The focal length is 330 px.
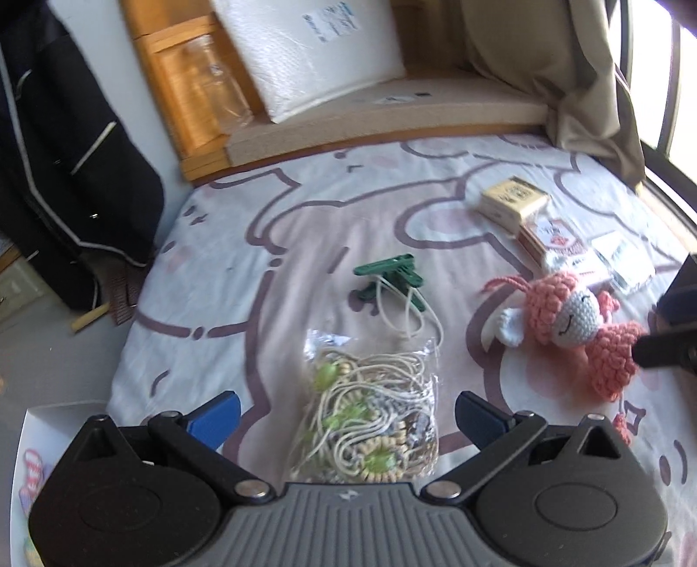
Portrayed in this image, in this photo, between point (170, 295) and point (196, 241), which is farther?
point (196, 241)

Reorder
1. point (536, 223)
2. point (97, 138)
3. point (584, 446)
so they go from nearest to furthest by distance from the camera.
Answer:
point (584, 446), point (536, 223), point (97, 138)

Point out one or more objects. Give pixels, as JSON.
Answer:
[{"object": "white box", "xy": [44, 458]}, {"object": "dark jacket", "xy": [57, 144]}]

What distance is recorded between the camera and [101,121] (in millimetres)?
301

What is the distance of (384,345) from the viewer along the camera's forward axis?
9.18 inches

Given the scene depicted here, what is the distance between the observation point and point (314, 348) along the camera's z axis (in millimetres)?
238

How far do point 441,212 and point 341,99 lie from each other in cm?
33.4

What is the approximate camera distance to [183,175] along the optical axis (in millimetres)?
457

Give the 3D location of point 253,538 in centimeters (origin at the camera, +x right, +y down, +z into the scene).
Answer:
(-1.7, 3.9, 4.6)

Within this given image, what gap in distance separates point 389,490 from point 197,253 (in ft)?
1.195

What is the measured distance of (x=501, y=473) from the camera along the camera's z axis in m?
0.065

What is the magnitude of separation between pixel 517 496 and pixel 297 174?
459 mm

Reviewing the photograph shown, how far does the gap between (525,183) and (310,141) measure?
310mm

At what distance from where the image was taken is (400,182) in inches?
14.69

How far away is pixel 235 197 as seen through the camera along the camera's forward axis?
420 millimetres

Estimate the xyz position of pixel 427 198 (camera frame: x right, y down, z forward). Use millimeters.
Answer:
(90, -135, 343)

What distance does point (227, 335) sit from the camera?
26.3 cm

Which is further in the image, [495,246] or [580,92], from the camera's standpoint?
[580,92]
